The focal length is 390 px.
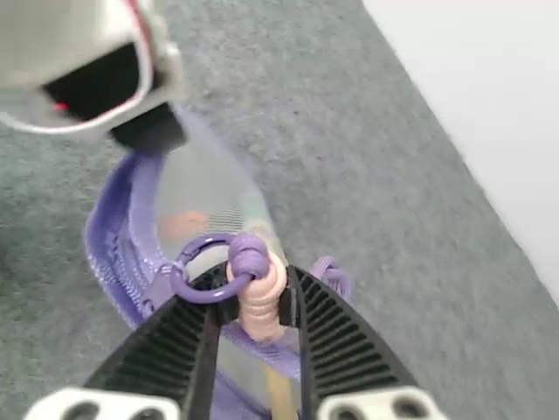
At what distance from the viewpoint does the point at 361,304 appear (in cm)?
36.6

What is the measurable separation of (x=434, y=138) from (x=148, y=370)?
1.527 ft

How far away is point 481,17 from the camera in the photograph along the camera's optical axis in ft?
1.35

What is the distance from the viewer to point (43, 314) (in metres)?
0.26

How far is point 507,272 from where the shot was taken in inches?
18.16

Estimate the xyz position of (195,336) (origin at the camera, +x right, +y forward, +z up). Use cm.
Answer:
(-2.3, 9.7, -3.1)

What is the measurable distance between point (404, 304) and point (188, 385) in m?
0.34

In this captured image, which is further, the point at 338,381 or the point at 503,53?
the point at 503,53

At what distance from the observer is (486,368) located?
0.40 m

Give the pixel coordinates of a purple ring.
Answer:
[184, 284]

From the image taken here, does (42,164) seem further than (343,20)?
No

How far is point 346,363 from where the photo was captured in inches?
3.42

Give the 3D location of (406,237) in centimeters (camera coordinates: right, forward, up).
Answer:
(12.5, 41.4, -2.8)

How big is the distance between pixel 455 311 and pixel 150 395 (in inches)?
15.55

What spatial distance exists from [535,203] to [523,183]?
27mm

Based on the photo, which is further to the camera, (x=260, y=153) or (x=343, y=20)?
(x=343, y=20)

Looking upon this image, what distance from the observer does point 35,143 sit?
0.952 feet

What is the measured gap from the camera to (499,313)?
1.429 ft
